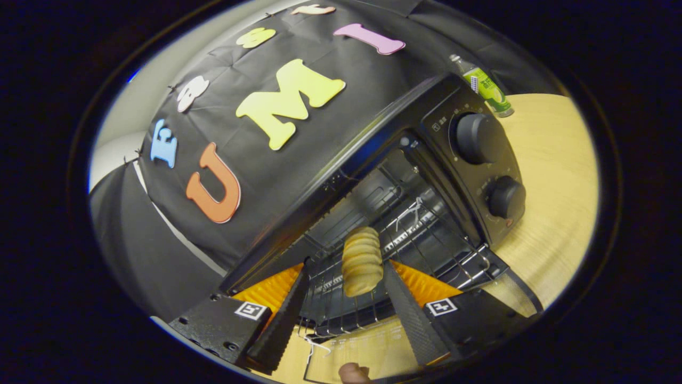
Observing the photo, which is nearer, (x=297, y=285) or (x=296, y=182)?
(x=297, y=285)

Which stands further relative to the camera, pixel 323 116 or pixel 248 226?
pixel 248 226

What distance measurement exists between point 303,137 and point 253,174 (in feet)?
0.725

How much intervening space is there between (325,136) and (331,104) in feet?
0.388

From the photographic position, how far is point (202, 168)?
0.545 metres

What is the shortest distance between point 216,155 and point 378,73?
67.3 centimetres

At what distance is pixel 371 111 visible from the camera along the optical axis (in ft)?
1.452

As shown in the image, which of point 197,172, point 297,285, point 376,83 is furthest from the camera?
point 197,172

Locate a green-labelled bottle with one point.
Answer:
(486,88)

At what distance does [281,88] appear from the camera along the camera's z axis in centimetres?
46.5

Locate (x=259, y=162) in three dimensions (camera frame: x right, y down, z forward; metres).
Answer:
(-0.280, -0.135, 0.517)

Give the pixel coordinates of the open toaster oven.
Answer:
[442,106]

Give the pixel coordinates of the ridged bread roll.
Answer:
(362, 261)

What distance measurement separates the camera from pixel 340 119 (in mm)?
460

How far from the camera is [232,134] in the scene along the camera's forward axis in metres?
0.513

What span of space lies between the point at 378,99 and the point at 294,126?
0.271 m

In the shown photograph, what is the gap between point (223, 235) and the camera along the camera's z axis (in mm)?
585

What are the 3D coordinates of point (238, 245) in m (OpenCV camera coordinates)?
(-0.427, 0.214, 0.589)

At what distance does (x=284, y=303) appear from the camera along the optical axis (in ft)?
0.265

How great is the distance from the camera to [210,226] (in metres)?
0.584
